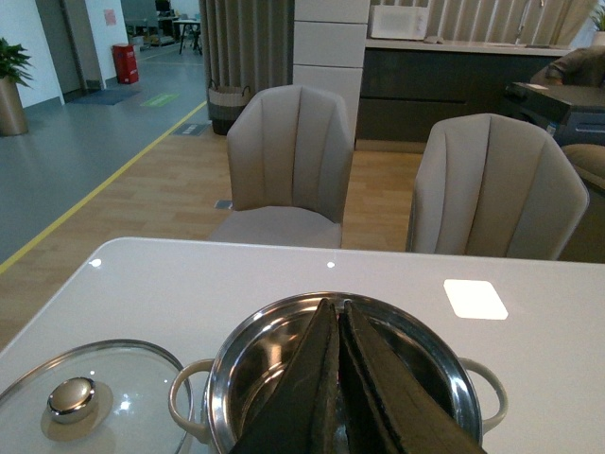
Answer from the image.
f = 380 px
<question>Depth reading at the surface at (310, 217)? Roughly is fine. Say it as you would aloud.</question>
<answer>one hundred fifty centimetres</answer>
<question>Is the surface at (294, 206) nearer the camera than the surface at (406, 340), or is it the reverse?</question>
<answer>the surface at (406, 340)</answer>
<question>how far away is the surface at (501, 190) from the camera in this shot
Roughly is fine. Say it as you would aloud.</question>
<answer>one hundred twelve centimetres</answer>
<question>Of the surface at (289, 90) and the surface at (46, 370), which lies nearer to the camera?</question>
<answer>the surface at (46, 370)</answer>
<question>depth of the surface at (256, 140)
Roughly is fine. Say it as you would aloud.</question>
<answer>one hundred forty-five centimetres</answer>
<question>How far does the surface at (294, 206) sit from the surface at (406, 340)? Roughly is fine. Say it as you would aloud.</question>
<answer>one hundred twenty-one centimetres</answer>
